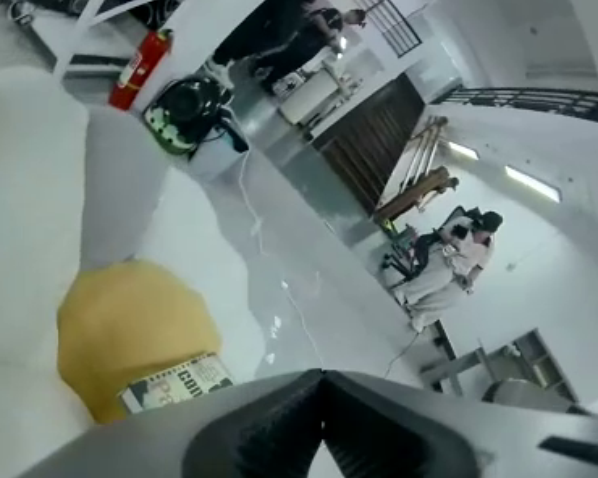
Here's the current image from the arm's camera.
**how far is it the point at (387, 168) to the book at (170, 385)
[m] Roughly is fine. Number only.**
4.6

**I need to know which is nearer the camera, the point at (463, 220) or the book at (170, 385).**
book at (170, 385)

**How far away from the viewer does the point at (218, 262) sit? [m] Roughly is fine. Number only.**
0.7

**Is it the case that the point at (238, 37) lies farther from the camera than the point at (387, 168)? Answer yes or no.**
No

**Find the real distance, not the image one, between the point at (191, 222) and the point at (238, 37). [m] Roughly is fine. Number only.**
1.5

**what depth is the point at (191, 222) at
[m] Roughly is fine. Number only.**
0.7

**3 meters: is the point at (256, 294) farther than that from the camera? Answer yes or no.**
No

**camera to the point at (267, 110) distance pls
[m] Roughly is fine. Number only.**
2.7

